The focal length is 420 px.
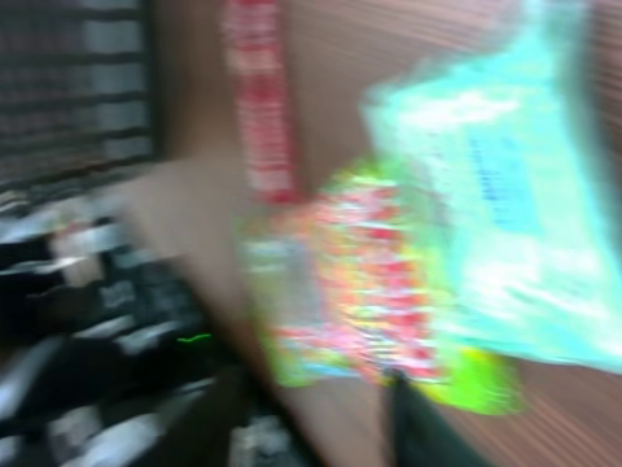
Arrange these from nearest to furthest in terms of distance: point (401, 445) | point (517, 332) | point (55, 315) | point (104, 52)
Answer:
point (401, 445) < point (517, 332) < point (55, 315) < point (104, 52)

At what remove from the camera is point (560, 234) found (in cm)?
15.3

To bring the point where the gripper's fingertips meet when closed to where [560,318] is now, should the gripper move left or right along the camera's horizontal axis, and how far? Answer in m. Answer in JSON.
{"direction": "right", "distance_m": 0.095}

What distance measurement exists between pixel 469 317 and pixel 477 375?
35 mm

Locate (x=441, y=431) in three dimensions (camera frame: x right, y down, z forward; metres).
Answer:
(0.020, 0.030, 0.064)

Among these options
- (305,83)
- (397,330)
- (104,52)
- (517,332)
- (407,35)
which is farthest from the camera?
(104,52)

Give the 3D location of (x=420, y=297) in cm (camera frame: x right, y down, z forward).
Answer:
(5.6, 3.3, 21.5)

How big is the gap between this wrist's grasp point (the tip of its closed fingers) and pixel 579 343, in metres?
0.120

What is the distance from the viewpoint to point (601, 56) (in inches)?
5.73

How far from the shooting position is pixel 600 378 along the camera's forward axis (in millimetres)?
173

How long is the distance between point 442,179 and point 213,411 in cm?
14.5

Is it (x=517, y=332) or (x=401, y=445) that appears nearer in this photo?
(x=401, y=445)

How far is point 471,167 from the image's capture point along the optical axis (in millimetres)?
172

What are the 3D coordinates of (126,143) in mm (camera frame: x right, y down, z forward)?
(-191, -94, 435)

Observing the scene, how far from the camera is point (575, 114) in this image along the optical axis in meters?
0.148

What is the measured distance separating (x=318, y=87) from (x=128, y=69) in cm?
23.3

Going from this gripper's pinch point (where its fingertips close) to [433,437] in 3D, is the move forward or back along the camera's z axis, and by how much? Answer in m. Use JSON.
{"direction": "back", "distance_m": 0.033}

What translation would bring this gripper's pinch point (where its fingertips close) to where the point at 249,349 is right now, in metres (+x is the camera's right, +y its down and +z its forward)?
(-0.068, 0.093, 0.368)

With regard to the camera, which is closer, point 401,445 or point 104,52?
point 401,445

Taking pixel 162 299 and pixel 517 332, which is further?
pixel 162 299

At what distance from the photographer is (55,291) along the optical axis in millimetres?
308

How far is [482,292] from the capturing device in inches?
7.21

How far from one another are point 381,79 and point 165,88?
0.944 ft

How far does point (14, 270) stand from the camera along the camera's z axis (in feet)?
0.973

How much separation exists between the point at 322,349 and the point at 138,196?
50.8 centimetres

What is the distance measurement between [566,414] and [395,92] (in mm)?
165

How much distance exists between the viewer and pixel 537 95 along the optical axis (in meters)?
0.147
